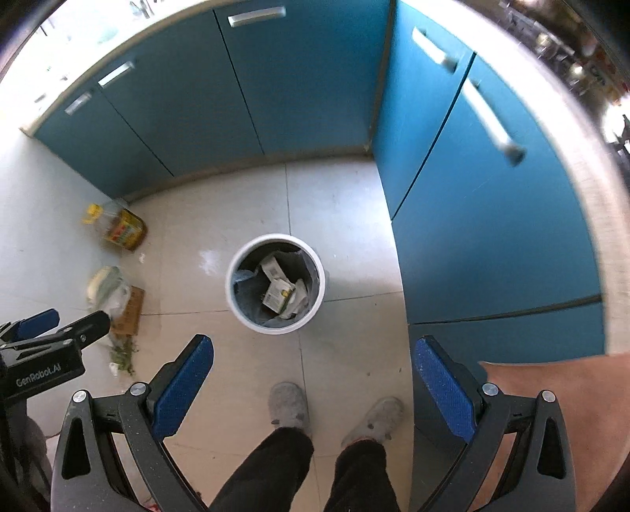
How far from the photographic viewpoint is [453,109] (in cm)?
28.8

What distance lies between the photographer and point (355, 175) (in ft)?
2.944

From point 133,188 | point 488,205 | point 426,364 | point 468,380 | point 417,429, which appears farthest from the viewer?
point 133,188

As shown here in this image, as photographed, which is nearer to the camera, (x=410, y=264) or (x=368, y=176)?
(x=410, y=264)

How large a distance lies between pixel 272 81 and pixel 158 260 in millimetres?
813

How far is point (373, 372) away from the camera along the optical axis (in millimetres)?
722

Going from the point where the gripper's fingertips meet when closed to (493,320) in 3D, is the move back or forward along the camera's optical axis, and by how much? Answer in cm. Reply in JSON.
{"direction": "forward", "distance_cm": 15.7}

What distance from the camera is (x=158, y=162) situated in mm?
751

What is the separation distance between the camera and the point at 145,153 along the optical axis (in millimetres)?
675

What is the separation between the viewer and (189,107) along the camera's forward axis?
55.1 centimetres

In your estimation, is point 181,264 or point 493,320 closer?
point 493,320

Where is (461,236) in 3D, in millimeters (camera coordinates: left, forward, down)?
(-262, 371, -53)

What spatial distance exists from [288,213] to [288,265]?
0.889ft

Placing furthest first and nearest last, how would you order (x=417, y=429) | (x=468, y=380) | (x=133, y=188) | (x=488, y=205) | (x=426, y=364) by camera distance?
(x=133, y=188)
(x=417, y=429)
(x=488, y=205)
(x=426, y=364)
(x=468, y=380)

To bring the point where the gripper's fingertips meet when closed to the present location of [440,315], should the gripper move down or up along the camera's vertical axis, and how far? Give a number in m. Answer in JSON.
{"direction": "down", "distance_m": 0.075}

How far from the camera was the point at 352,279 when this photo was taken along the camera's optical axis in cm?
80.4

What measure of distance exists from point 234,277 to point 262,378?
1.269 ft

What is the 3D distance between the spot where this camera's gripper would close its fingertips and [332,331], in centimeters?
66.4

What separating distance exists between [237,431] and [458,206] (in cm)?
93.9

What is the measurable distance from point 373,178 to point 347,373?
721 mm

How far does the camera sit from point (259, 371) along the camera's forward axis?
74.7 cm

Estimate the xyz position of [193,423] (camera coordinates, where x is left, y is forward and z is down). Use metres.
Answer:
(0.464, 0.700, 0.607)

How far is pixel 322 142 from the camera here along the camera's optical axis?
2.726 feet

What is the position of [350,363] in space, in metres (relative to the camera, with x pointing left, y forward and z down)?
(-0.118, 0.736, 0.319)

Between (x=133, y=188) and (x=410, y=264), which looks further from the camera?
(x=133, y=188)

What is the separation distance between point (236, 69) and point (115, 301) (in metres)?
0.830

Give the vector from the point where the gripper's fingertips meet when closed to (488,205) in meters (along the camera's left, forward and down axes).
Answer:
(-0.253, 0.147, -0.124)
